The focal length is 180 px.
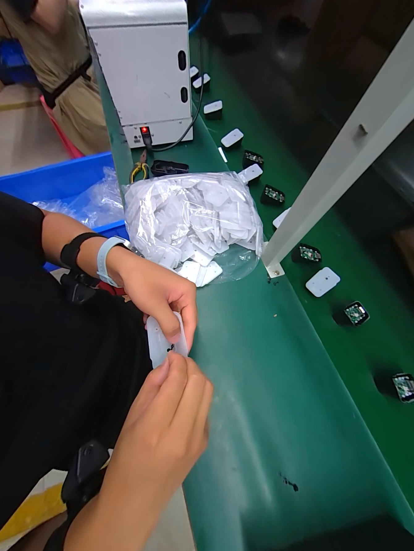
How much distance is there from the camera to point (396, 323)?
0.425 m

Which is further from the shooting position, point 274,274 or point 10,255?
point 274,274

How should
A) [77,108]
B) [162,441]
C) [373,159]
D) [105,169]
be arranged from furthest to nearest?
[77,108], [105,169], [373,159], [162,441]

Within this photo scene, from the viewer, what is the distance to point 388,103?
0.524 ft

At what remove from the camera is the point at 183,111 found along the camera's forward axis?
0.546 metres

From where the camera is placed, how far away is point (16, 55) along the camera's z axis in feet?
3.967

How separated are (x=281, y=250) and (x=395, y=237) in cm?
36.9

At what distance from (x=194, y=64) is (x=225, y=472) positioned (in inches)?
51.06

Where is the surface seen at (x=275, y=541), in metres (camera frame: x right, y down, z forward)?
(0.105, 0.405, 0.276)

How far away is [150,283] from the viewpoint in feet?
0.684

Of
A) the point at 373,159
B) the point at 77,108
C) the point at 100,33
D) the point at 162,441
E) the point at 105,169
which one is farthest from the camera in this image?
the point at 77,108

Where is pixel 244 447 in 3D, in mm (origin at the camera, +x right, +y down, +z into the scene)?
(67, 304, 321)

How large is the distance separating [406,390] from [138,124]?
924mm

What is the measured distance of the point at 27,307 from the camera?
0.715ft

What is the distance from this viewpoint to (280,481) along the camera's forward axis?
0.306 m

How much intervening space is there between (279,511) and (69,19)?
1.965m

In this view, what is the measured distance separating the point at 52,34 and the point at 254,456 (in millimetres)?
1808

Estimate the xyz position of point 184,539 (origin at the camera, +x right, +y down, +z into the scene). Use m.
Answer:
(-0.096, 1.138, 0.781)

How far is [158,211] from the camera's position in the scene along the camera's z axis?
451 millimetres

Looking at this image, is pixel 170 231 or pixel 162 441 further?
pixel 170 231

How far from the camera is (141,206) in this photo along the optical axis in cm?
43.8

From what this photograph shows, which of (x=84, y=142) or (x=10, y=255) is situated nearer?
(x=10, y=255)

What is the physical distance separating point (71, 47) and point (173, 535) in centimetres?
240.3
